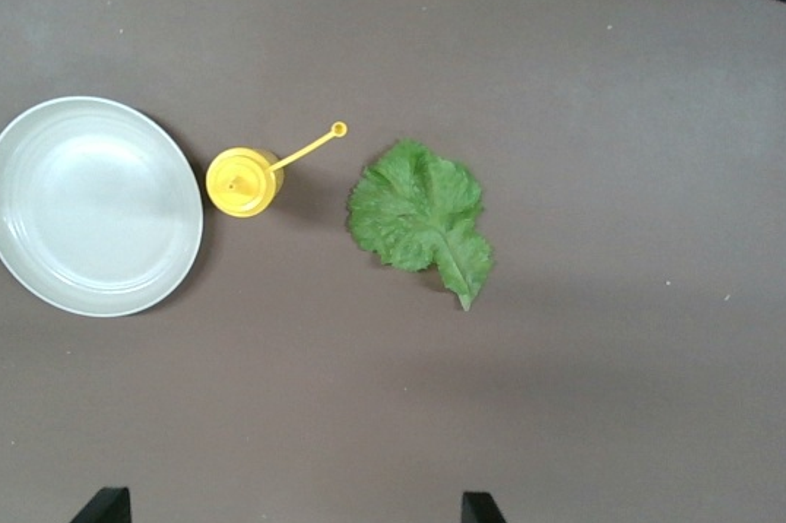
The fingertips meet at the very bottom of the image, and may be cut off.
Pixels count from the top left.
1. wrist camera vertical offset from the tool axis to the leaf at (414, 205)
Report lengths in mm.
104 millimetres up
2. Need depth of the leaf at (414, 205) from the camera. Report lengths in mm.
roughly 524 millimetres
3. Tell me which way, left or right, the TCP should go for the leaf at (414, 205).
right
